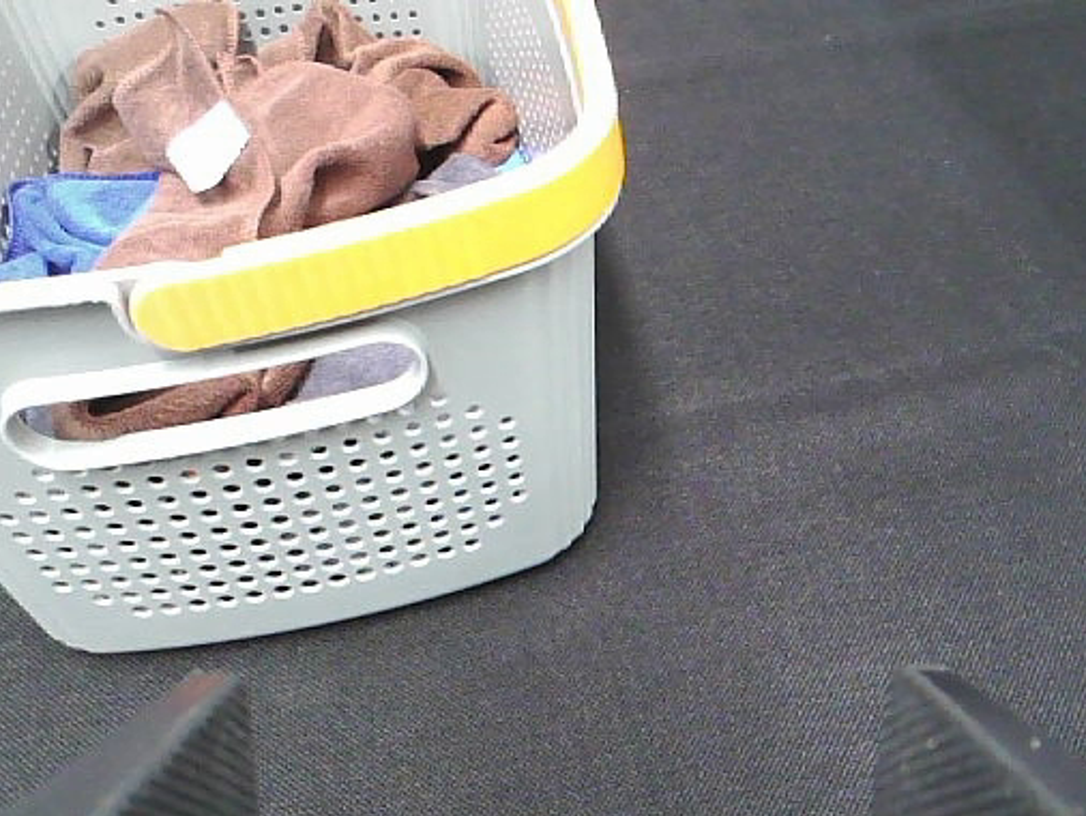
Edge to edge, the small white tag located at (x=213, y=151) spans 3.5 cm.
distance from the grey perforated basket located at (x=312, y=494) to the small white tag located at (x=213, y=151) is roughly 17.3 cm
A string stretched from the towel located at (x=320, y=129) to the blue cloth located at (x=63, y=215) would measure 12.0 cm.
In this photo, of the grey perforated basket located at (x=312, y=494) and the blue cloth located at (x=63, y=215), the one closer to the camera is the grey perforated basket.
